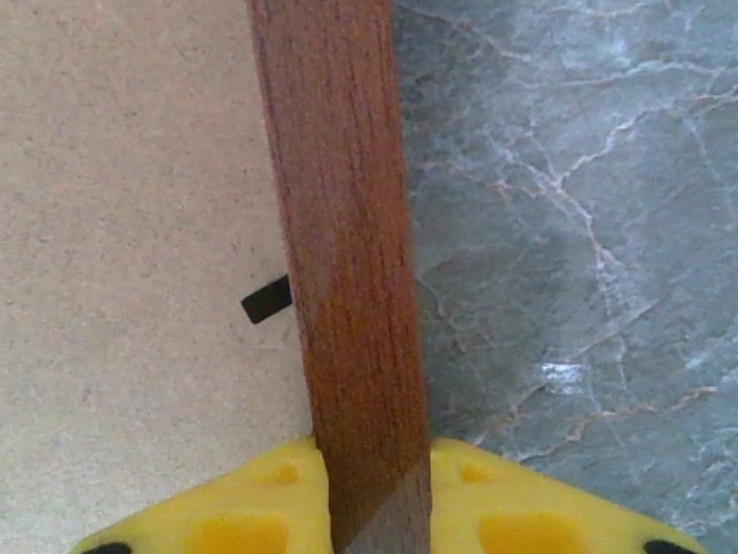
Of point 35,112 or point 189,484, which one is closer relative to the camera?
point 35,112

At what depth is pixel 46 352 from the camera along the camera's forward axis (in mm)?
101

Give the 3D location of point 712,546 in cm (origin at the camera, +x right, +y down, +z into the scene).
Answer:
(5.9, 4.6, 11.1)

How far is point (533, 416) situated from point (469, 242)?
0.102 feet

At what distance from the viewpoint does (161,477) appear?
109 millimetres

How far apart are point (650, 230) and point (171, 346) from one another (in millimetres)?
73

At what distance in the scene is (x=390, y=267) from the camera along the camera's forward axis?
3.06 inches

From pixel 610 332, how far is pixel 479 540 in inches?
1.67

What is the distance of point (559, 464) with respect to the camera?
106 millimetres

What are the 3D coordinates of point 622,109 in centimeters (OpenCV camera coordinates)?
(3.4, -2.2, 8.3)

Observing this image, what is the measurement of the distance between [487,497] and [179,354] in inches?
2.02

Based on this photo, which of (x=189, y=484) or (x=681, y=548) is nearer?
(x=681, y=548)

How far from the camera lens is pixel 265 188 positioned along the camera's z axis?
0.089 meters

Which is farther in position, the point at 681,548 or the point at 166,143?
the point at 166,143

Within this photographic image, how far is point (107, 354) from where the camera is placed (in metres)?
0.101

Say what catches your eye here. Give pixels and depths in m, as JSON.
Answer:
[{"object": "board", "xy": [51, 170], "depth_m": 0.089}]

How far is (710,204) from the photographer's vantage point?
0.088 metres

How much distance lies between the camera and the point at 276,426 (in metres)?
0.105
